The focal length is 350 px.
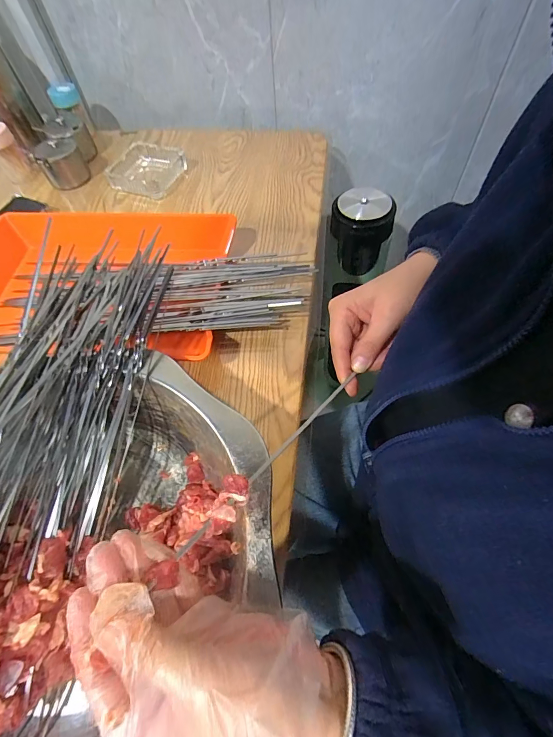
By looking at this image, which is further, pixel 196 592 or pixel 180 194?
pixel 180 194

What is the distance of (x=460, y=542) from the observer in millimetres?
212

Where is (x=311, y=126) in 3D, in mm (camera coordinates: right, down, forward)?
(72, -496, 728)

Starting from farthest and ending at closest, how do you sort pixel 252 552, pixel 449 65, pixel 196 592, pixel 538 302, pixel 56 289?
pixel 449 65 → pixel 56 289 → pixel 252 552 → pixel 196 592 → pixel 538 302

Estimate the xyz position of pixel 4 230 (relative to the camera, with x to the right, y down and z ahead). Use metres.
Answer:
(-0.384, -0.195, 0.499)

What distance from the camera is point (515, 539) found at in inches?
7.23

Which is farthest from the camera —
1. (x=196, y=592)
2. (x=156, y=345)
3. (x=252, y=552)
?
(x=156, y=345)

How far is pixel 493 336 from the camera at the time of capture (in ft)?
0.712

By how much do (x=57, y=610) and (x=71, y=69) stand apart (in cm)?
84.3

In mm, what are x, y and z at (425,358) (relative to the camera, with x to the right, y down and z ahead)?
(107, -7, 255)

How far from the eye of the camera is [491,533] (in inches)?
7.65

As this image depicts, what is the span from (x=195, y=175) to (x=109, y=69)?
27.9cm

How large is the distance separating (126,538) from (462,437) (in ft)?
0.687

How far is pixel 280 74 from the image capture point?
0.678m

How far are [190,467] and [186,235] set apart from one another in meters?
0.328

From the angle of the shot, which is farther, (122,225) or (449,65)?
(449,65)

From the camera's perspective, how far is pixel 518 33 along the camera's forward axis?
0.598 metres

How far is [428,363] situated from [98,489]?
0.302 metres

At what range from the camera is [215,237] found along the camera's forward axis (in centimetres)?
50.6

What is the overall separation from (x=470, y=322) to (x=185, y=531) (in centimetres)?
28.2

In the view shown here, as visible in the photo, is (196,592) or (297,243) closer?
(196,592)

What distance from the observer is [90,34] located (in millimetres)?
616

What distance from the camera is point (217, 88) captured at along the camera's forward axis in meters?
0.693
